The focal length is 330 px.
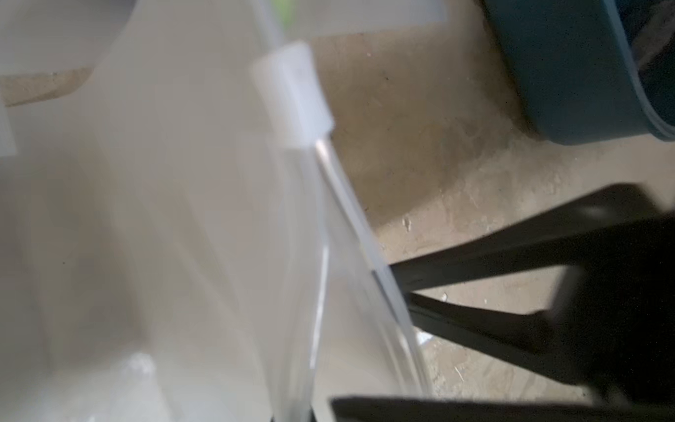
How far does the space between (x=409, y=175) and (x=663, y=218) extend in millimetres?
136

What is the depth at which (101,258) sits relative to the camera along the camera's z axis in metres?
0.130

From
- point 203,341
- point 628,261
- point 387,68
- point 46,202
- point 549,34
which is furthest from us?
point 549,34

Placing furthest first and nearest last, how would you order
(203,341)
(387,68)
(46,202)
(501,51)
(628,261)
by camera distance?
(501,51), (387,68), (203,341), (46,202), (628,261)

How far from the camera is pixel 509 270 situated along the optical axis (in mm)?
104

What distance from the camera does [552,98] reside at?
0.850ft

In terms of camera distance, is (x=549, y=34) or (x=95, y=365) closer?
(x=95, y=365)

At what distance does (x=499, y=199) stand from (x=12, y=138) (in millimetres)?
286

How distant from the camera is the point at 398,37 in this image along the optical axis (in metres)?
0.226

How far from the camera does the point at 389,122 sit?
216mm

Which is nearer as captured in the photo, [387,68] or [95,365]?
[95,365]

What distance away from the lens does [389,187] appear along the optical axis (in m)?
0.212

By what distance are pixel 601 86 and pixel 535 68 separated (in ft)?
0.137

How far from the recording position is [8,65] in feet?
0.389

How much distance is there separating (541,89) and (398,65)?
11.2 cm

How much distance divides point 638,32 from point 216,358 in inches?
15.73

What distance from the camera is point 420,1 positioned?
0.238 m

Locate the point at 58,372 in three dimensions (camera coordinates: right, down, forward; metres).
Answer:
(-0.114, 0.062, 0.119)

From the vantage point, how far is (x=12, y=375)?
0.365 ft

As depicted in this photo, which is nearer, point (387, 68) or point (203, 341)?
point (203, 341)

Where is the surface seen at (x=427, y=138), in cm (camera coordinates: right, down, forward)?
(5.7, -4.4, 23.2)

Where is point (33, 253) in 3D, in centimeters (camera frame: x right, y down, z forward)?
(-12.2, 1.6, 11.8)

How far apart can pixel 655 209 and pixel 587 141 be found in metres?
0.197
